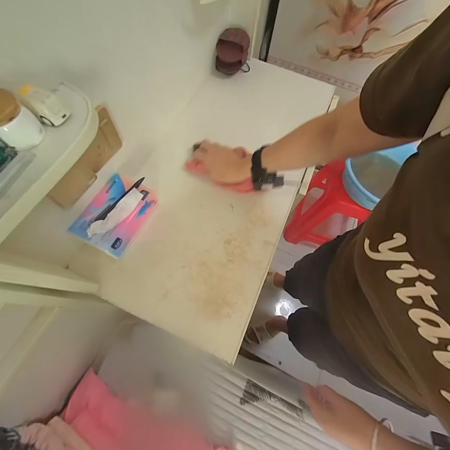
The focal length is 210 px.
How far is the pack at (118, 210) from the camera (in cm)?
43.9
